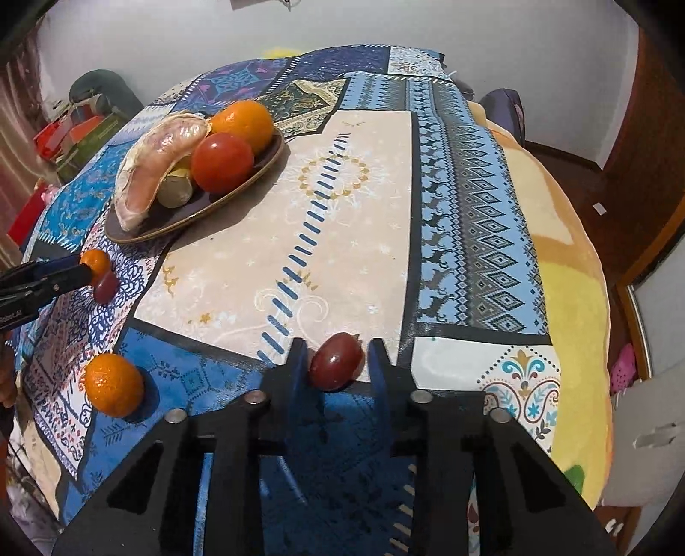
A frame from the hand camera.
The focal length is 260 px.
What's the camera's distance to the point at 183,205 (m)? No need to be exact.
0.19
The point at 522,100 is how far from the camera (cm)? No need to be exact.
89
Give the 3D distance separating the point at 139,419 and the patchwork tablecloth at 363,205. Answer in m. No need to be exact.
0.19
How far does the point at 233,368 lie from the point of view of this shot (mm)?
122
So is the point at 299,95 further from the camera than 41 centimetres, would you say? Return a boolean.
False
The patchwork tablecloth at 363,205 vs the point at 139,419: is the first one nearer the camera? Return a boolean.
False
